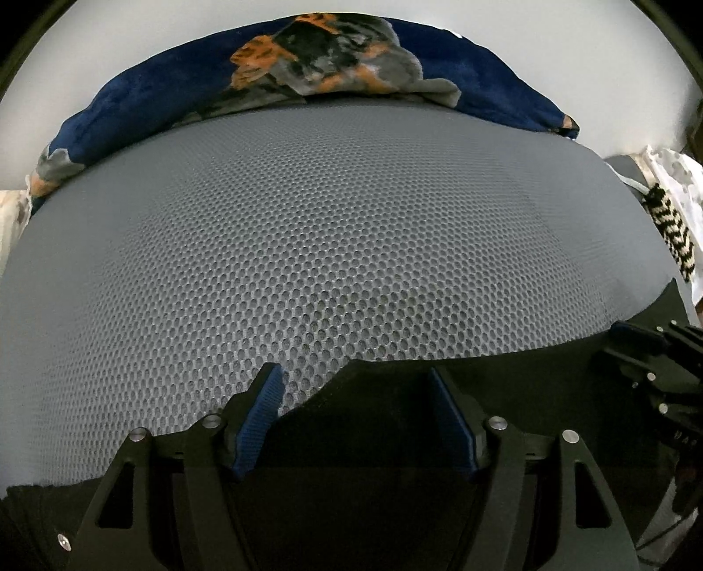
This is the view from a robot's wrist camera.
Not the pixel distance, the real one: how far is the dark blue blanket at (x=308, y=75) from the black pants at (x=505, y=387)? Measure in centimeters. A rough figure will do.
35 cm
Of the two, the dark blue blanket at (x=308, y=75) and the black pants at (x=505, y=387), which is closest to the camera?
the black pants
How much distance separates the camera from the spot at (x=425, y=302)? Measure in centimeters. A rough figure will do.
14 cm
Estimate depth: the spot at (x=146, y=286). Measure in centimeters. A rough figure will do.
13 cm
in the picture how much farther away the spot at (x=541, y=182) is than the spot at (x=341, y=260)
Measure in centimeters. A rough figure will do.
8 cm
